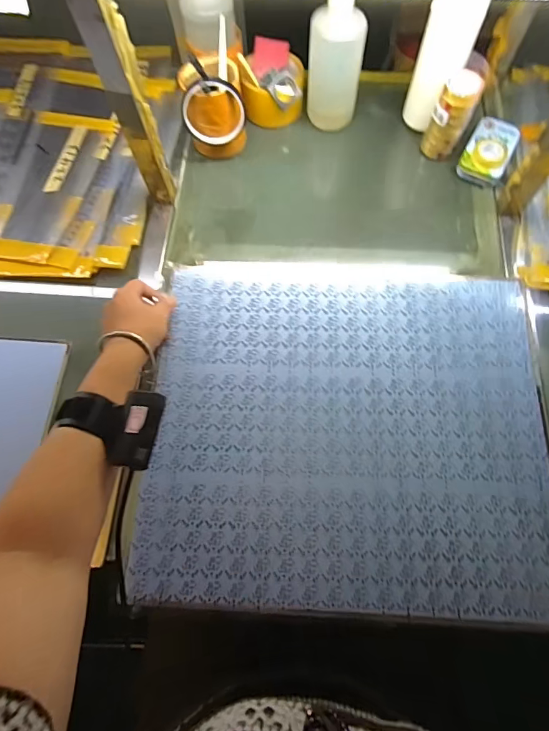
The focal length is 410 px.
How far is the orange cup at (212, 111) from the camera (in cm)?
59.6
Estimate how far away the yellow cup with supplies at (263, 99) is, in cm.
63.6
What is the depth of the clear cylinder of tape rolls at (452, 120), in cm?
58.7
